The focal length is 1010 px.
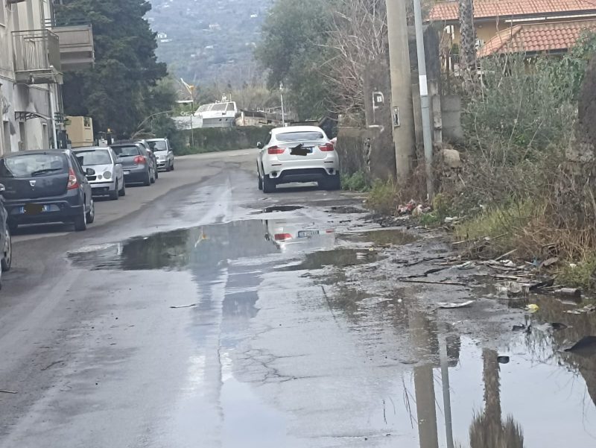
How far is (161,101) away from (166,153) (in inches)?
581

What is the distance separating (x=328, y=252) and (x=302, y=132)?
12.8m

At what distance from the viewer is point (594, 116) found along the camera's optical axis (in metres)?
9.94

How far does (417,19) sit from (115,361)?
34.1 feet

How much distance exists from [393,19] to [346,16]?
57.0 feet

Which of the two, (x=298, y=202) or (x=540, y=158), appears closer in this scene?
(x=540, y=158)

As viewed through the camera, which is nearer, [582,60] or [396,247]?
[396,247]

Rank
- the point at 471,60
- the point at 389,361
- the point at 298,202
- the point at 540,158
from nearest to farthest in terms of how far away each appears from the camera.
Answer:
the point at 389,361 < the point at 540,158 < the point at 298,202 < the point at 471,60

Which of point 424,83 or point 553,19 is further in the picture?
point 553,19

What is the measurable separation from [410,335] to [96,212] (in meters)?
16.8

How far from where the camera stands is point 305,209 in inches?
803

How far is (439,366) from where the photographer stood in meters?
6.96

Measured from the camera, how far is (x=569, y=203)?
402 inches

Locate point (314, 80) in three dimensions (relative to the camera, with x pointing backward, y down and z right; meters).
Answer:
(-45.97, -6.52, 0.76)

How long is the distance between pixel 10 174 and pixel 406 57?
25.0ft

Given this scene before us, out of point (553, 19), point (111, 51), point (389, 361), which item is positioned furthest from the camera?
point (111, 51)

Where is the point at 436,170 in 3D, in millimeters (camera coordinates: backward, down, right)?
(-16969, -898, 2326)

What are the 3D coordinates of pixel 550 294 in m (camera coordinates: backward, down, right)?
(-9.23, 0.64, 2.30)

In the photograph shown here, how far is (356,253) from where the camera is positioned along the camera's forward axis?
13.1m

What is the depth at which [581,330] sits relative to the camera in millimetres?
7715

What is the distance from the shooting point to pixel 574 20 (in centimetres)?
3738

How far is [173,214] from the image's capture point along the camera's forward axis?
21.4 metres

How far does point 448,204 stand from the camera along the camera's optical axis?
1541 centimetres
